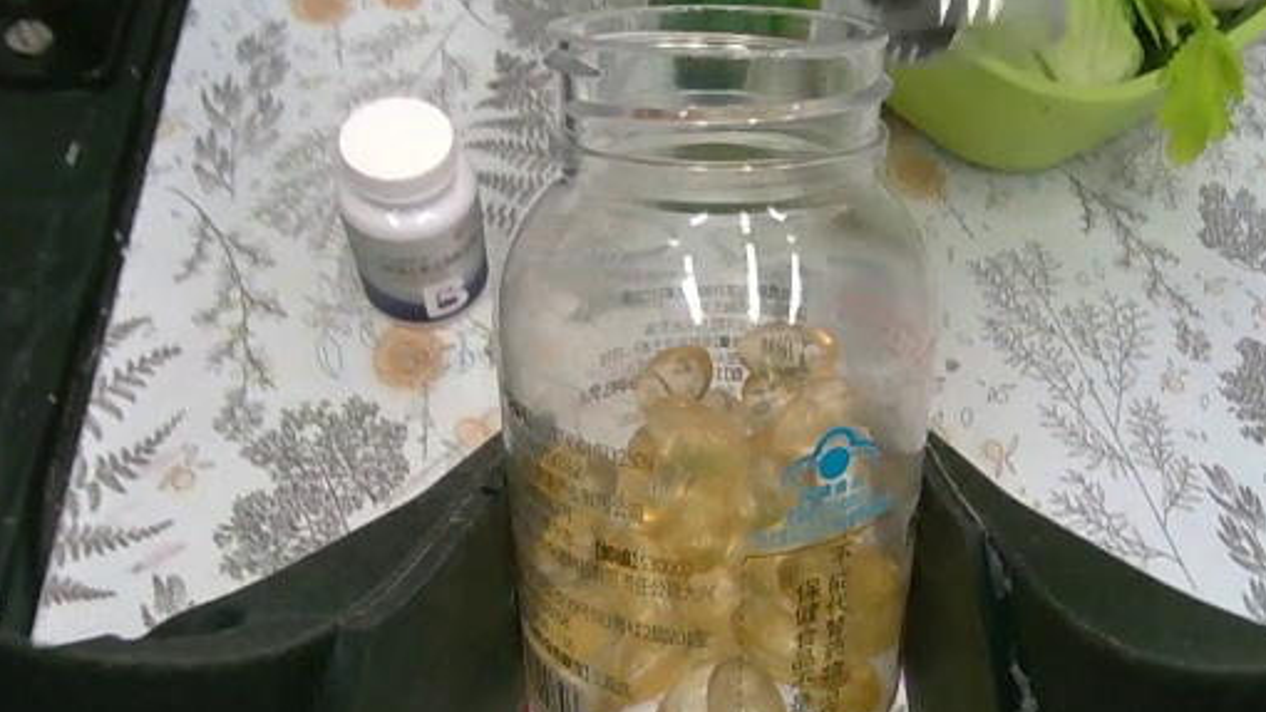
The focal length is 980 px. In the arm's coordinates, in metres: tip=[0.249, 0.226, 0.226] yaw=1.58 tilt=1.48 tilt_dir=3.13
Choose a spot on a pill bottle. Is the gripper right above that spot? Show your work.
Pill bottle: at (405, 177)
Spot straight below the gripper: (719, 443)
Gap right in the picture ≈ -0.091 m
Gap up in the picture ≈ 0.156 m
Picture right, in the arm's axes = (cos(yaw), sin(yaw)) = (cos(1.58), sin(1.58)) = (-0.009, 1.000)
Picture up, in the arm's axes = (-sin(yaw), cos(yaw)) = (-1.000, -0.009)
Move = gap right × picture right + gap up × picture up = -0.091 × (-0.009, 1.000) + 0.156 × (-1.000, -0.009) = (-0.155, -0.092) m
Goal = tip + move = (0.249, 0.226) + (-0.155, -0.092) = (0.094, 0.134) m
Distance to move = √((-0.155)² + (-0.092)²) = 0.180 m
Lined up (within 0.02 m)? 0.180 ≥ 0.02, so no
